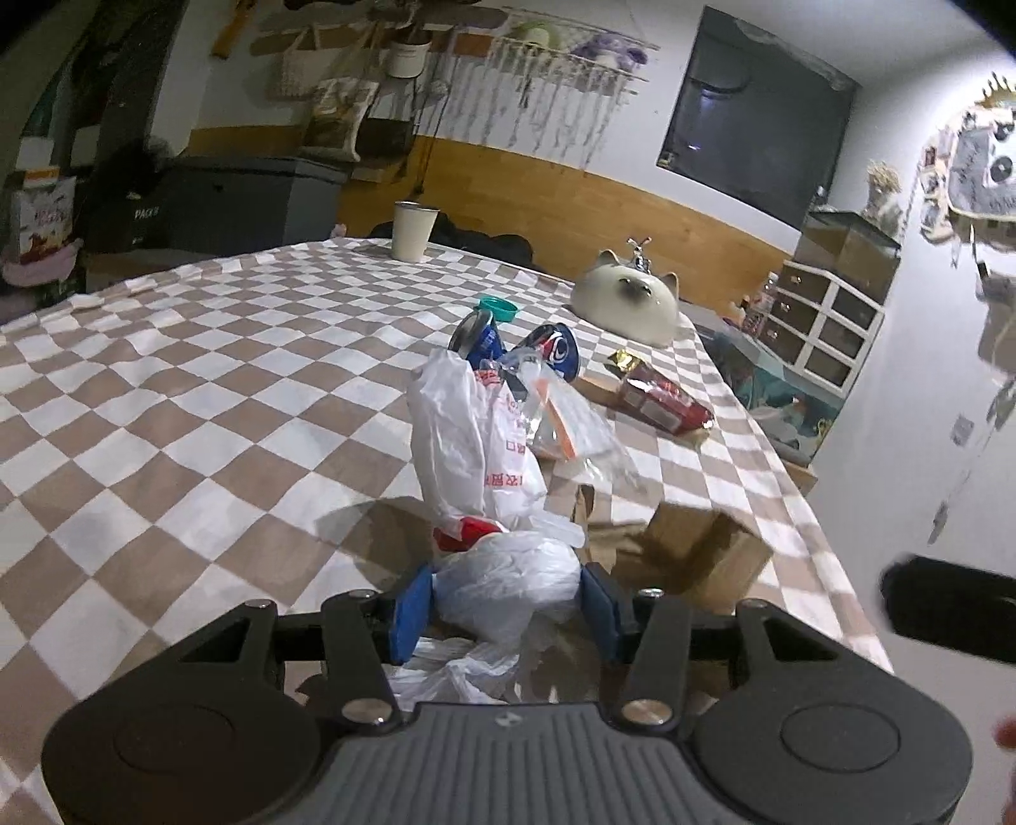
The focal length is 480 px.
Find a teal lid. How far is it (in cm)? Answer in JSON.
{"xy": [509, 308], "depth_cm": 58.5}
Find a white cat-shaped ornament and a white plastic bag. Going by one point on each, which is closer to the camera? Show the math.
White cat-shaped ornament: pixel (622, 299), depth ≈ 65.6 cm
White plastic bag: pixel (488, 588), depth ≈ 12.8 cm
Compare the depths: 12.8 < 65.6
Closer: white plastic bag
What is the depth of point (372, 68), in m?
1.274
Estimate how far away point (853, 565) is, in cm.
86.9
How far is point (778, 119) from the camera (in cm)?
120.0
